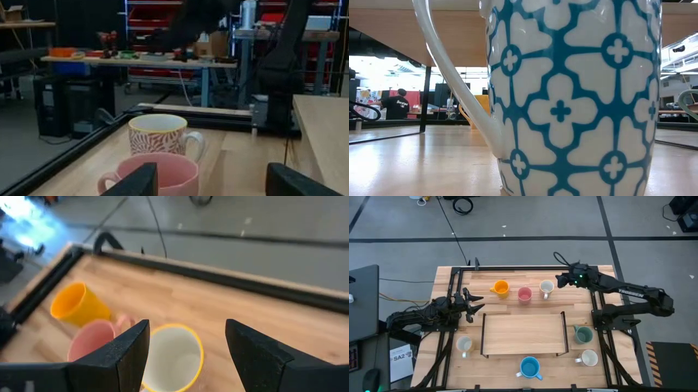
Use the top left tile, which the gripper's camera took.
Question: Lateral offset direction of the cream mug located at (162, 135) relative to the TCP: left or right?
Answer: left

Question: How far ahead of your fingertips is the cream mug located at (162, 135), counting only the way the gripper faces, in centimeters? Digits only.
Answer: 32.1

